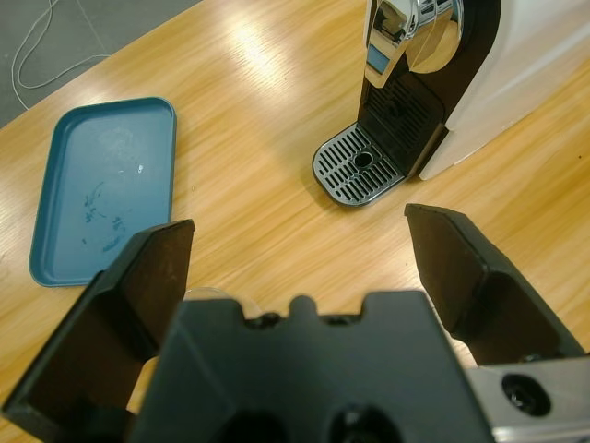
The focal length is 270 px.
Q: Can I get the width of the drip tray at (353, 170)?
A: 7.4 cm.
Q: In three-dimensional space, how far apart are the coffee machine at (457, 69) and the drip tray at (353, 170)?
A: 13.7 cm.
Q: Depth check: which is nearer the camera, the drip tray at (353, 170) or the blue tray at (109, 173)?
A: The drip tray.
